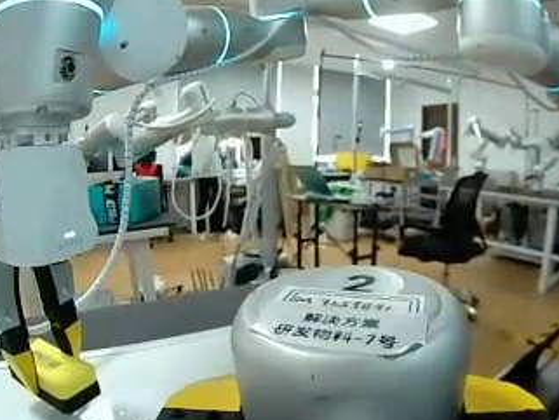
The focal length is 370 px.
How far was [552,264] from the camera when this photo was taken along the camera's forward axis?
100.57 inches

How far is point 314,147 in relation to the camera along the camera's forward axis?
16.825 ft

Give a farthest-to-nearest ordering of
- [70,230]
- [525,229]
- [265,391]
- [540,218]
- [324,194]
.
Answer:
[525,229], [540,218], [324,194], [70,230], [265,391]

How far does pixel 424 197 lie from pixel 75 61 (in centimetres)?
480.4

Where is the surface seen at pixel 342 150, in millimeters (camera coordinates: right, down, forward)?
(865, -835, 5085)

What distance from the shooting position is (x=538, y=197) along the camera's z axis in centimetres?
229.4

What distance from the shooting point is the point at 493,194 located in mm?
2625

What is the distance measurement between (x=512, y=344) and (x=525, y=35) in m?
1.832

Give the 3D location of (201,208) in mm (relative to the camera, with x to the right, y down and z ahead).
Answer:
(-1013, -25, 4678)

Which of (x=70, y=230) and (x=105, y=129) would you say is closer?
(x=70, y=230)

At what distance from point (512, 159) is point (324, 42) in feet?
9.115

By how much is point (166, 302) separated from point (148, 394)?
0.253m

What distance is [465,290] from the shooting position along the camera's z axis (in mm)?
2426

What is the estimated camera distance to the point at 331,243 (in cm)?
374.7

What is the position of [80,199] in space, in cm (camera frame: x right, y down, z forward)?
(-14.7, -0.8, 24.3)

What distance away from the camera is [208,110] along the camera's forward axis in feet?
4.424

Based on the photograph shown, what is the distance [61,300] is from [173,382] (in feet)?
0.471

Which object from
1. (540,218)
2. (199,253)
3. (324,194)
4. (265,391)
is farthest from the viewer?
(199,253)

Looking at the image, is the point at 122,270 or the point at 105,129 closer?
the point at 105,129

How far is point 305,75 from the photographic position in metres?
5.027

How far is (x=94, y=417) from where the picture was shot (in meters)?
0.278

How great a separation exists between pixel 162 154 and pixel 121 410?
15.407ft

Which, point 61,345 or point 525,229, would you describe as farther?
point 525,229
